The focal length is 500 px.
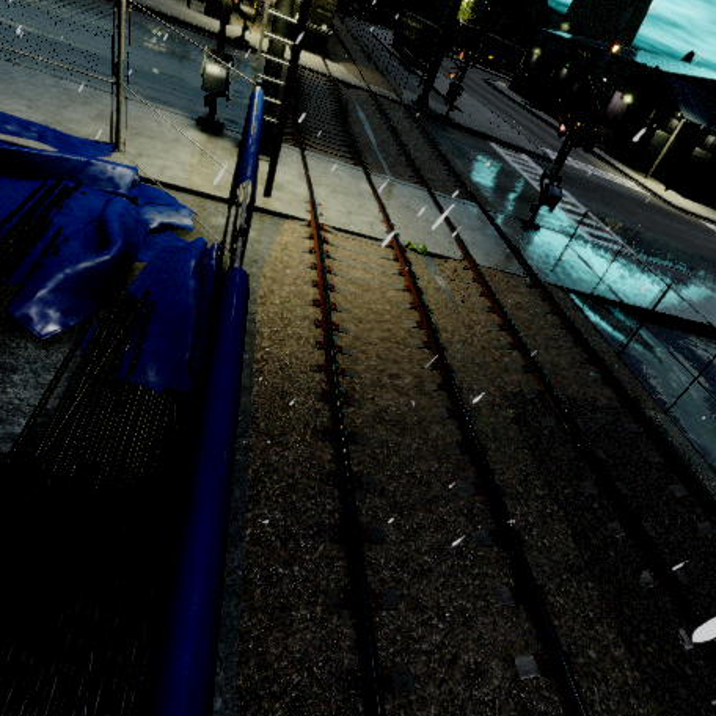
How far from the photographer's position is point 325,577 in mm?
5301

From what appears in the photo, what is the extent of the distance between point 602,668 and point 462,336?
252 inches

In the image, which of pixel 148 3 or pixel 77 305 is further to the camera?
pixel 148 3

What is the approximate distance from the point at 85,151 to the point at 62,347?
6327mm

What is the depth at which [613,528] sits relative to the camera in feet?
23.1

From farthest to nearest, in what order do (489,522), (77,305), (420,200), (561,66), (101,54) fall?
(561,66), (101,54), (420,200), (77,305), (489,522)

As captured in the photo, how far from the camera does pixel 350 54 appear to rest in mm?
37631

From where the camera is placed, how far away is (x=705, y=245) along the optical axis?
28806 millimetres

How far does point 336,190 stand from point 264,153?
7.59 ft

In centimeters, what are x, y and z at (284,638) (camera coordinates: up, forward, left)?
(-263, 479, 66)

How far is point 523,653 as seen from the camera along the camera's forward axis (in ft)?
17.0

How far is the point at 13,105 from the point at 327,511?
39.7ft

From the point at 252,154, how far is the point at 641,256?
19.8m

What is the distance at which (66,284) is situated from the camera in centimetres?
740

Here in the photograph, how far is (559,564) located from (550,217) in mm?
18575

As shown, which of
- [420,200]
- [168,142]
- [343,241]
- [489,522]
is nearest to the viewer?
[489,522]

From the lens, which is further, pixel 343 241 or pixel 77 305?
pixel 343 241

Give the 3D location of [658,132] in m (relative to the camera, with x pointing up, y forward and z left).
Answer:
(22.17, 46.48, -29.61)

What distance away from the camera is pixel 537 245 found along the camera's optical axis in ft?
54.9

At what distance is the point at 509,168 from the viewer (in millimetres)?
26882

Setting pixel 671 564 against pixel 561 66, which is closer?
pixel 671 564

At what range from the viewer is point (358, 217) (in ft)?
44.4

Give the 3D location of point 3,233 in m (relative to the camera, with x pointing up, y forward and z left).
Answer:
(1.95, 8.57, 5.46)
